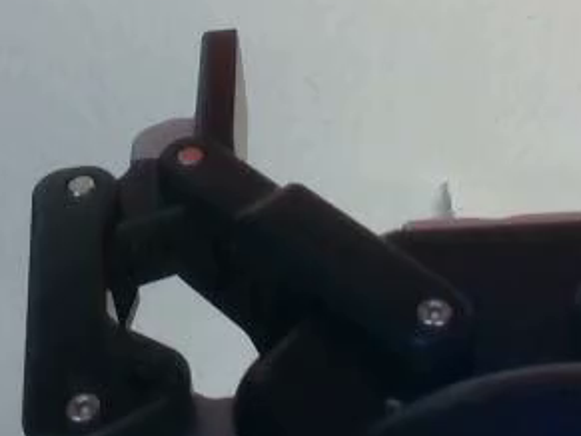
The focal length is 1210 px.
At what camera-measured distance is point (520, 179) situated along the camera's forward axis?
2.297 feet

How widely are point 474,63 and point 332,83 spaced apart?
7.7 cm

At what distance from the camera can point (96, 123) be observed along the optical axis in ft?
2.213

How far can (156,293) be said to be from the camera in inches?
30.10

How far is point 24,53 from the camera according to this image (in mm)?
643

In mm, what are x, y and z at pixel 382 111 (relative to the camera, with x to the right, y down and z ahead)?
(51, -59, 667)

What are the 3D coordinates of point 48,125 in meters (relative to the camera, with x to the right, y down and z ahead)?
(-0.134, -0.052, 0.676)

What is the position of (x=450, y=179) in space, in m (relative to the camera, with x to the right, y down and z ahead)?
(0.093, -0.023, 0.700)

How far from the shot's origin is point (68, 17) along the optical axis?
62.7 centimetres

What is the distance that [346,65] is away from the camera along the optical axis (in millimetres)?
647

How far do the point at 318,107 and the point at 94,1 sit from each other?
13.3 cm

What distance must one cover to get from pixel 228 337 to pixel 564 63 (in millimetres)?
285

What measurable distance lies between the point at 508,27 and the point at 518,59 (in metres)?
0.022

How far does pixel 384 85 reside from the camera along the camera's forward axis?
65.6cm

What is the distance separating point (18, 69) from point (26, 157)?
0.061m

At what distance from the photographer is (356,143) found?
682mm

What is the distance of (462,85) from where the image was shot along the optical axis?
656mm
